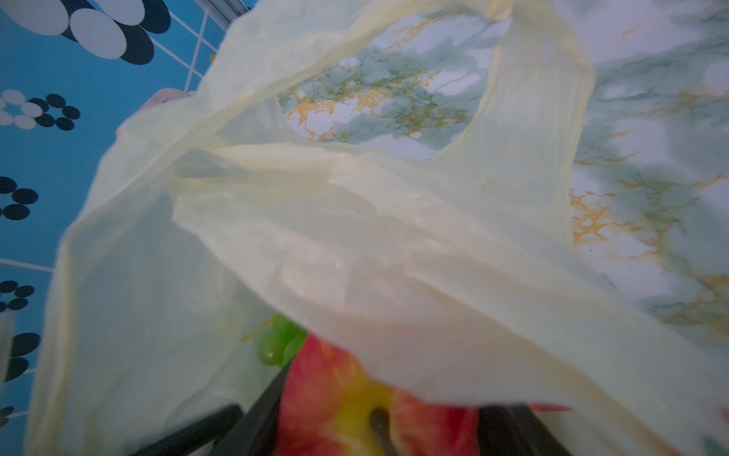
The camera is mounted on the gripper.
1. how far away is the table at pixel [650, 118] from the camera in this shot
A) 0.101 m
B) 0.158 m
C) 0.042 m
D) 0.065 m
B
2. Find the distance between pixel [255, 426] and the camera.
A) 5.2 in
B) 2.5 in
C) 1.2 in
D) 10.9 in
B
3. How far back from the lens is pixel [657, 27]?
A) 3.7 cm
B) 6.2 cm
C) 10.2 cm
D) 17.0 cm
D
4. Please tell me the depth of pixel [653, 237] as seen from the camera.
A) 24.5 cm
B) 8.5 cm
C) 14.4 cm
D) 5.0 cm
C
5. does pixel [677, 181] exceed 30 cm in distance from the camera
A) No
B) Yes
A
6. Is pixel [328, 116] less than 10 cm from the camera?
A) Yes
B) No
B
